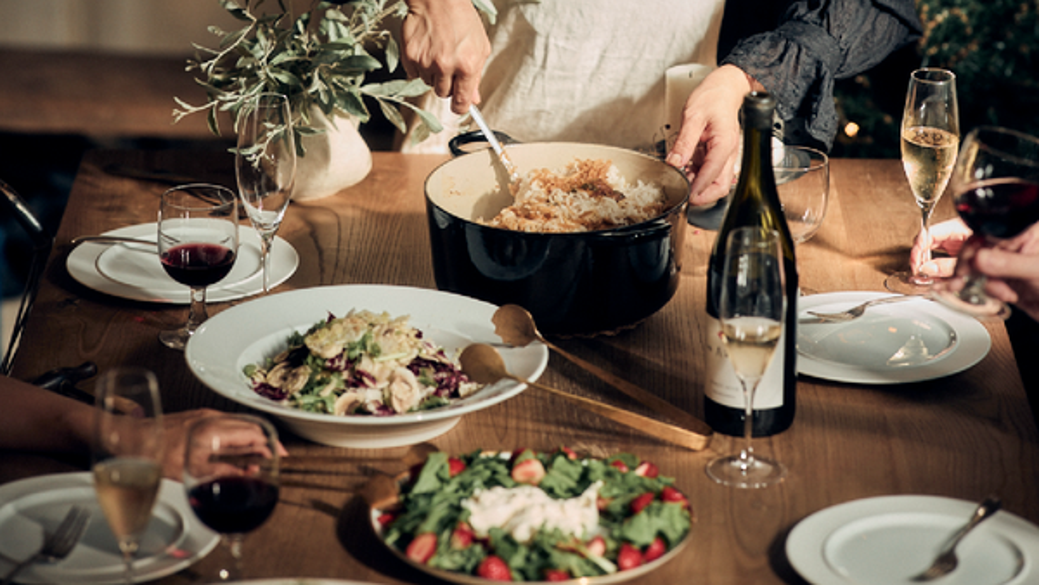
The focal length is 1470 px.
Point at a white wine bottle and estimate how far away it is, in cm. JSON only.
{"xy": [766, 217], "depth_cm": 130.2}
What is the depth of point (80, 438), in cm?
121.2
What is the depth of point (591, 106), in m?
2.092
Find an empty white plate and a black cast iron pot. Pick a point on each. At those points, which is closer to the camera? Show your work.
Empty white plate: at (154, 279), depth ≈ 155.2 cm
Black cast iron pot: at (554, 260), depth ≈ 135.2 cm
Depths: 135.2 < 155.2
Answer: black cast iron pot
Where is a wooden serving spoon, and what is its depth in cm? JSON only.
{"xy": [497, 371], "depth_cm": 127.6}
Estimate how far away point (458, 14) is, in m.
1.570
